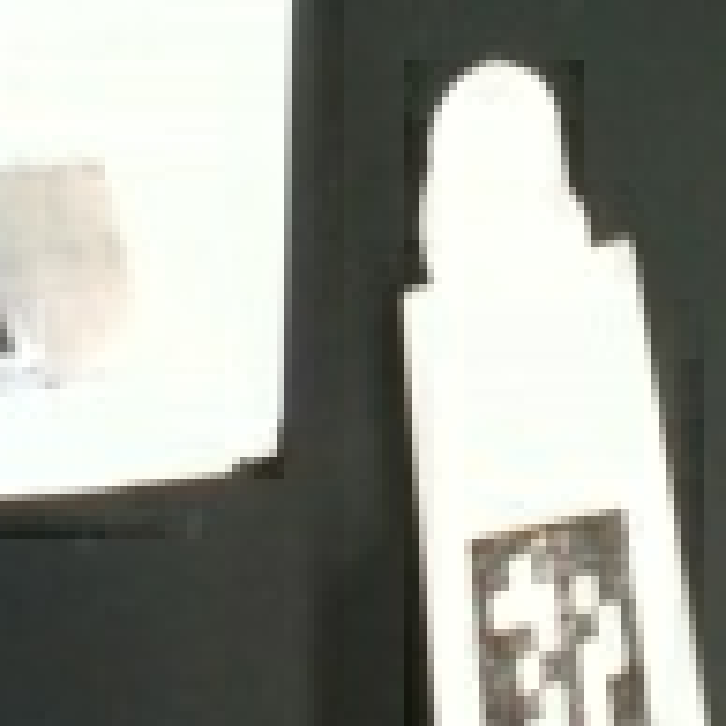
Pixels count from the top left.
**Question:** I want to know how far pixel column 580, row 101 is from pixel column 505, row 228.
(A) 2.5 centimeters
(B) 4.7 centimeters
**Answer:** B

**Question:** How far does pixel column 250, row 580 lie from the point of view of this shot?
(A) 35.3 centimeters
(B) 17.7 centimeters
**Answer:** B

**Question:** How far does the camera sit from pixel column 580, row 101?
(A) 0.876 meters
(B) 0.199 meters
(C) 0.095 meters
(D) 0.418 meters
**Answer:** B

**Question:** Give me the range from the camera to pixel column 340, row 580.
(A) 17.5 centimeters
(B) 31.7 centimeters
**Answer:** A

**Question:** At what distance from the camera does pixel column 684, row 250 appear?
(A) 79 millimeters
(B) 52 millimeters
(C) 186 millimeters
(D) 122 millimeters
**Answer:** C

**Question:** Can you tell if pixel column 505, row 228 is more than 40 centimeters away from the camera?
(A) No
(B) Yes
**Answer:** A

